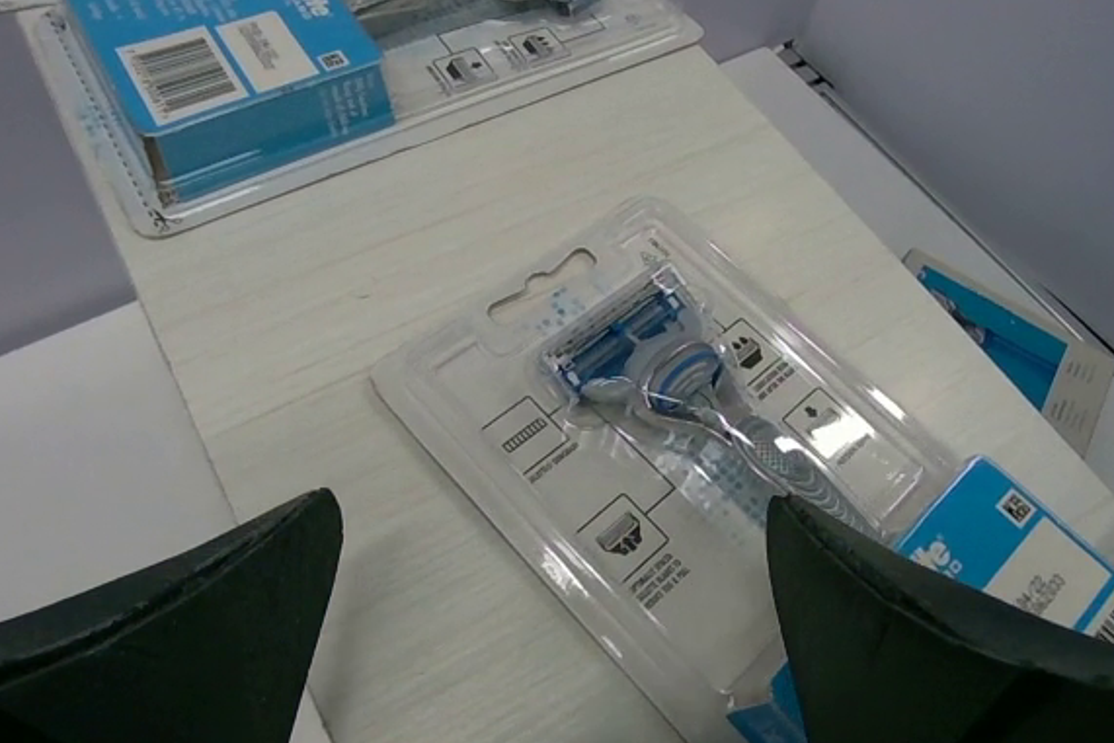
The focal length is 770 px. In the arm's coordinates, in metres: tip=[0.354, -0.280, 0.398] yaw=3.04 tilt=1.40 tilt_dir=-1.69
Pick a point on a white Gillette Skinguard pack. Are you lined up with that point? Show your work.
White Gillette Skinguard pack: at (227, 73)
Where the gripper would land, going straight down: (546, 556)
Offset right in the image ≈ -0.093 m
Offset up in the image ≈ 0.122 m
Image right, in the arm's axes = (cos(yaw), sin(yaw)) = (cos(3.04), sin(3.04)) = (-0.995, 0.101)
Image up, in the arm's axes = (-sin(yaw), cos(yaw)) = (-0.101, -0.995)
Move = offset right · image right + offset up · image up = -0.093 · (-0.995, 0.101) + 0.122 · (-0.101, -0.995) = (0.080, -0.131) m
New position = tip + move = (0.354, -0.280) + (0.080, -0.131) = (0.434, -0.411) m
Length of the move = √(0.080² + (-0.131)²) = 0.153 m
Lined up (within 0.02 m)? 0.153 ≥ 0.02, so no
